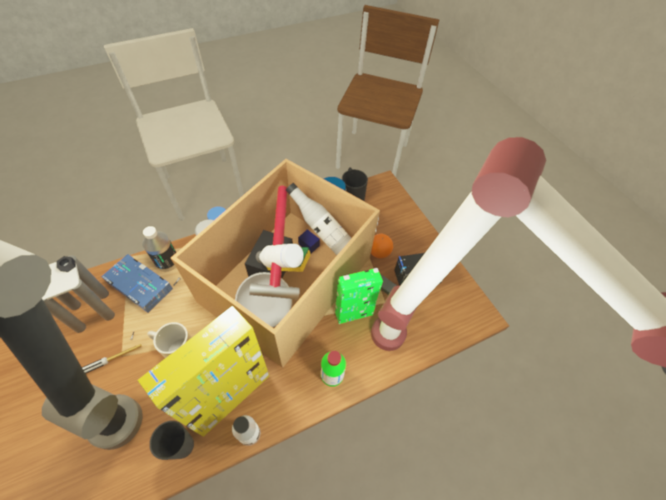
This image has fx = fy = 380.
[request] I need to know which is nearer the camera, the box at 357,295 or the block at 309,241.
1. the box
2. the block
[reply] 1
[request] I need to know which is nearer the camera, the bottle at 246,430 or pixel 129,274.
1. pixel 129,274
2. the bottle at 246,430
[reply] 2
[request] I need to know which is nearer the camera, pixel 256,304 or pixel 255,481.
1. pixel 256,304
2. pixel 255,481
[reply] 1
